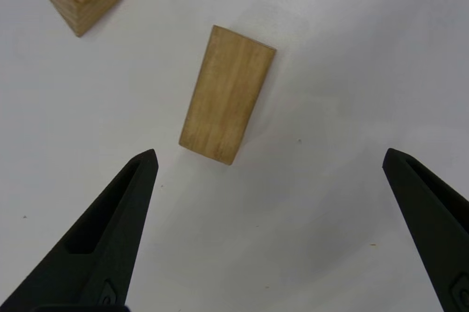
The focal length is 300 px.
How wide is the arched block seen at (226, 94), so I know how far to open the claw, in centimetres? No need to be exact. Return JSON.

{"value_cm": 3}

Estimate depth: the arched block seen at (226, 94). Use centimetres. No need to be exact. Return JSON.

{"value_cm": 14}

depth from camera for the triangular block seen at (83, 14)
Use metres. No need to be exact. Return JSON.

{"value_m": 0.15}

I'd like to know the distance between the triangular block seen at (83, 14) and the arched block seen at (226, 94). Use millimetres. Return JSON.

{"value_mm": 88}

